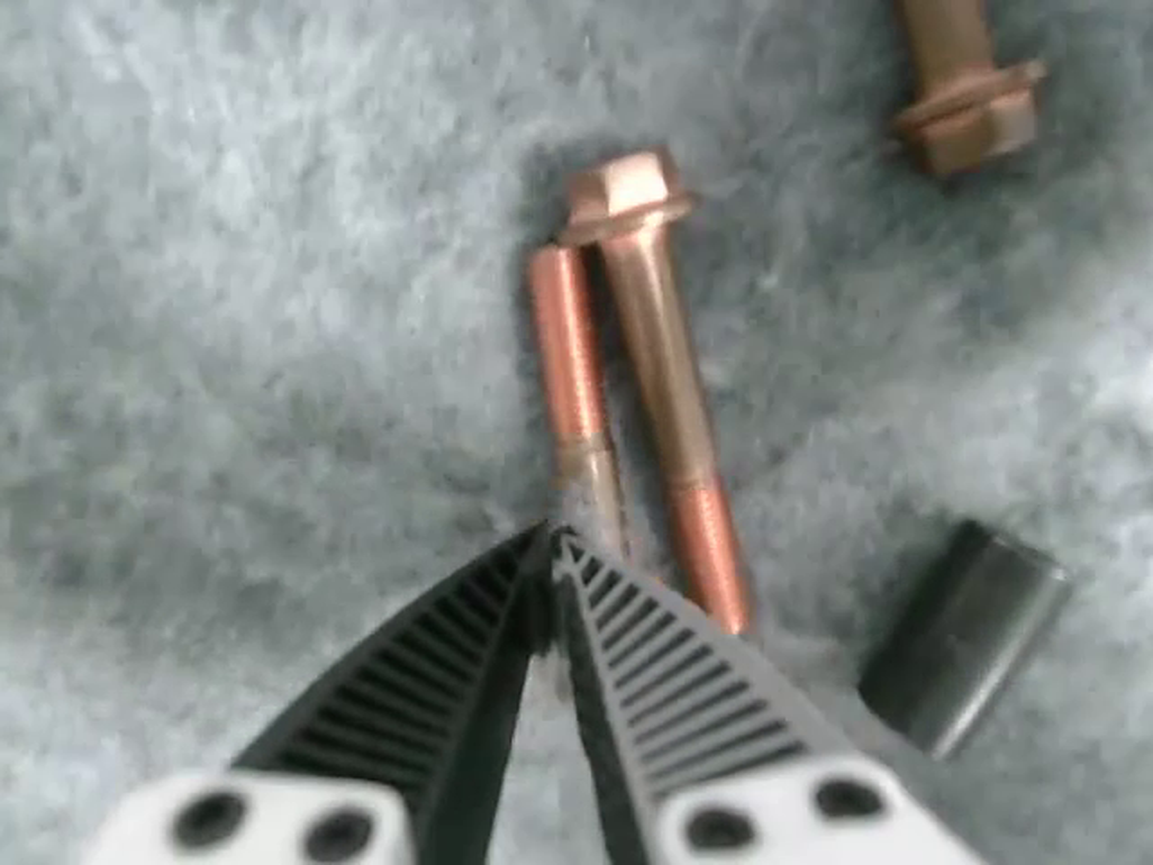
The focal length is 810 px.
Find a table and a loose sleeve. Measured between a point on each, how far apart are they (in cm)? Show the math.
Table: at (215, 361), depth ≈ 12.2 cm
Loose sleeve: at (966, 629), depth ≈ 12.4 cm
Gap in the image plane ≈ 12.0 cm
Depth gap = 12.4 − 12.2 = 0.2 cm
Distance = √(gap in the image plane² + depth gap²) = √(12.0² + 0.2²) = 12.0 cm
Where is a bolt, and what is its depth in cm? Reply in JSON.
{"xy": [566, 350], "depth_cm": 11.9}
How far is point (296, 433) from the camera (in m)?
0.12
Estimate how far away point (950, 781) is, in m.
0.14
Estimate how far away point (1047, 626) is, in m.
0.12
